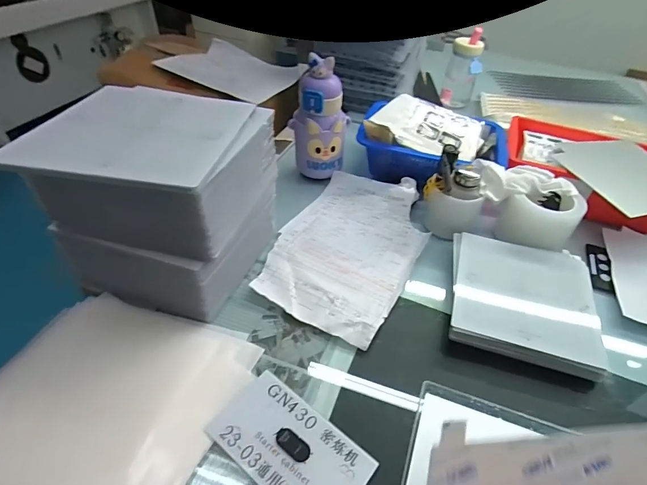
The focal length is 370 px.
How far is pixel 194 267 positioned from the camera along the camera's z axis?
1.315ft

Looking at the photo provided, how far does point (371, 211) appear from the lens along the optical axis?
24.08 inches

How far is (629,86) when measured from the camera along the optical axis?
47.77 inches

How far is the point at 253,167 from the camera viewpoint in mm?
453

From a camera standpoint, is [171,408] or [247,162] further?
[247,162]

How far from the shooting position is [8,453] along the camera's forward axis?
1.166 ft

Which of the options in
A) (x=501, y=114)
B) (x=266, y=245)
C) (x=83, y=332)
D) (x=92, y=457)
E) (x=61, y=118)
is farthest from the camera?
(x=501, y=114)

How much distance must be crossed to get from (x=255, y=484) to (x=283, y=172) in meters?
0.52

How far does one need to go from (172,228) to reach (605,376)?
49.9 centimetres

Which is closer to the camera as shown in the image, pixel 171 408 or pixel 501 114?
pixel 171 408

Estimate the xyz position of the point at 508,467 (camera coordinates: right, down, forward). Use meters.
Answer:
(0.075, 0.091, 0.144)

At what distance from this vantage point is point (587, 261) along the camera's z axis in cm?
54.9

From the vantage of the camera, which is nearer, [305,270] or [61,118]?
[61,118]

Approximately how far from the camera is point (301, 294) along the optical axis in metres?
0.49

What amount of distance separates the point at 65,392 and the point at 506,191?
1.969 ft

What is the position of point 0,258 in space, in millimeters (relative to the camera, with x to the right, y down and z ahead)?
(-1210, 61, 1559)

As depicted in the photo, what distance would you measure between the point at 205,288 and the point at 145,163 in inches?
5.47

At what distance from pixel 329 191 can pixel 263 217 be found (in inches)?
7.07

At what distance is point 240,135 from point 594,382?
492 mm

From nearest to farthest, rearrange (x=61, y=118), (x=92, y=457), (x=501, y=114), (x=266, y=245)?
(x=92, y=457) → (x=61, y=118) → (x=266, y=245) → (x=501, y=114)

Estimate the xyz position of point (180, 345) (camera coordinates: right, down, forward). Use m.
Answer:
(-0.159, 0.116, 0.442)

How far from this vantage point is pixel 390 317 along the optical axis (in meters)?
0.47

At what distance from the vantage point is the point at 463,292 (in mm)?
458
